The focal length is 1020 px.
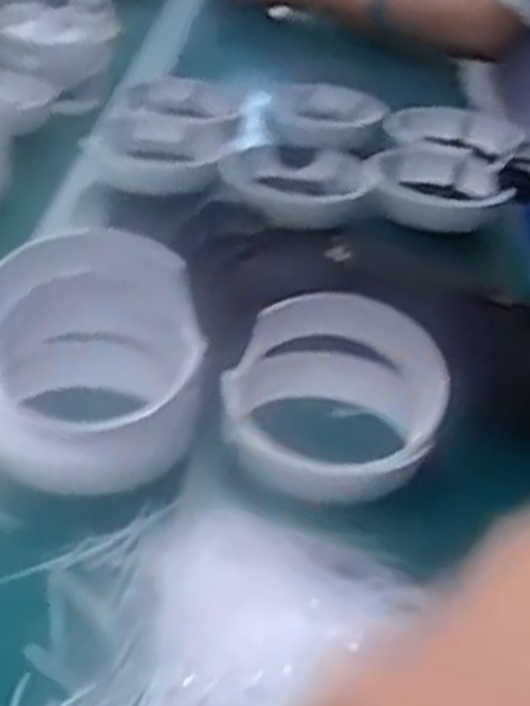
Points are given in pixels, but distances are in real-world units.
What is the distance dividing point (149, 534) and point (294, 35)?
101.4cm

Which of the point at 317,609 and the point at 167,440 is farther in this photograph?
the point at 167,440

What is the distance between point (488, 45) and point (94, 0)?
1.812 feet

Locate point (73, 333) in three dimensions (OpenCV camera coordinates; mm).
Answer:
(-112, -11, 601)

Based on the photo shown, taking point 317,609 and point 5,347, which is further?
point 5,347

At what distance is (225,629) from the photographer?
1.431 feet

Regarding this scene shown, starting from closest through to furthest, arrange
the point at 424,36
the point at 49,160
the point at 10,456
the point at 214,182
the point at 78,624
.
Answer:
the point at 78,624
the point at 10,456
the point at 214,182
the point at 49,160
the point at 424,36

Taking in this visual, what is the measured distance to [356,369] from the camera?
0.616m

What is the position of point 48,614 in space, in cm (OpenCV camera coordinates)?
(-9.8, 11.8, 45.1)

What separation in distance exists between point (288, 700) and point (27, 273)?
289 millimetres

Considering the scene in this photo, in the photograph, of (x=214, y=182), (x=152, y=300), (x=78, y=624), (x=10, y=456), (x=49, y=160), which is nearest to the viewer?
(x=78, y=624)

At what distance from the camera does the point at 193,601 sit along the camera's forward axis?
0.452 meters

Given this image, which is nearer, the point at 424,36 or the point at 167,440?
the point at 167,440

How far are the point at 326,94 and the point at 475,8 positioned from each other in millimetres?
404

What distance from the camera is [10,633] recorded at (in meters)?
0.438

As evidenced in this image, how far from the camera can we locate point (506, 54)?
1349mm

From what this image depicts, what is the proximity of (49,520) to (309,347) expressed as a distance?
194 mm

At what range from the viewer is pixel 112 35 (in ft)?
3.334

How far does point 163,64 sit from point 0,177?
34.12 inches

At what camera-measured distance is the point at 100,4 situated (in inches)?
41.55

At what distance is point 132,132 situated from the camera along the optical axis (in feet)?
2.934

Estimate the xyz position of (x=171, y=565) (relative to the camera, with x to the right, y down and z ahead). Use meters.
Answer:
(-0.044, 0.100, 0.475)

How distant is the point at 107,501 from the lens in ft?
1.707
